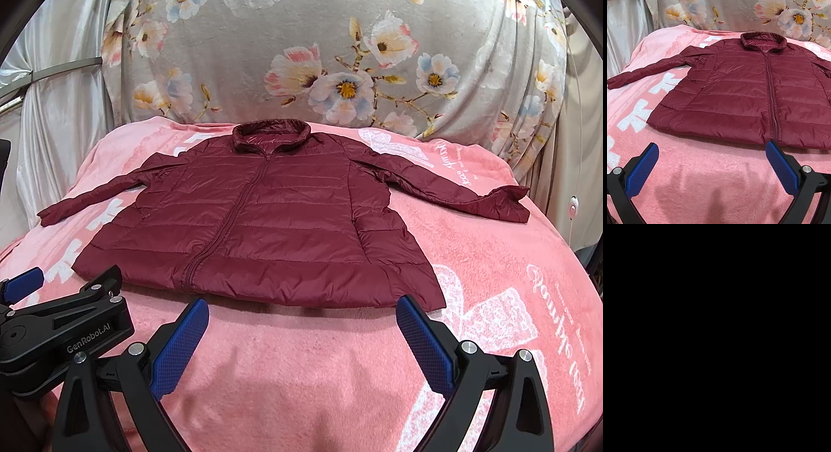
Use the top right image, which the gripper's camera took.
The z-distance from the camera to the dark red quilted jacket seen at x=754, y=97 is 272 mm.
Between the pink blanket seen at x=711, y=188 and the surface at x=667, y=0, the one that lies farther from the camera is the surface at x=667, y=0.
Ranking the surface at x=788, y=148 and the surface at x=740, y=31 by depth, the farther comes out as the surface at x=740, y=31.
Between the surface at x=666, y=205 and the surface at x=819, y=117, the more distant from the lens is the surface at x=819, y=117.
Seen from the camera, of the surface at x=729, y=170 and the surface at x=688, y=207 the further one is the surface at x=729, y=170.
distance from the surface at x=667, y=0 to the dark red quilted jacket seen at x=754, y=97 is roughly 769 mm
